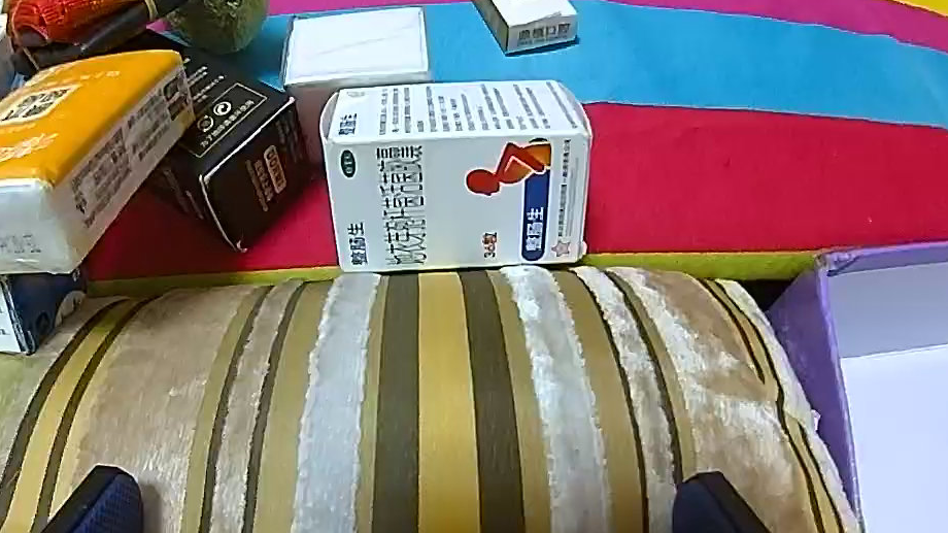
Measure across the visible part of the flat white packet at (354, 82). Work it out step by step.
Real size ~ 4.2 cm
Endpoints: (287, 91), (431, 73)
Size in the image = sqrt((431 - 287)**2 + (91 - 73)**2) = 145 px
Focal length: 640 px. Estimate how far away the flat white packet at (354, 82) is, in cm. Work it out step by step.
Depth = focal length * real size / size in the image = 640 * 4.2 / 145 = 18.5 cm
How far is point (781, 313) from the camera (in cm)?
19.1
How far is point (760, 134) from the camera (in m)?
0.211
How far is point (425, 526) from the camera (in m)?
0.099
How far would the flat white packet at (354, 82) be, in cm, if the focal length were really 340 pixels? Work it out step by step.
Depth = focal length * real size / size in the image = 340 * 4.2 / 145 = 9.8 cm
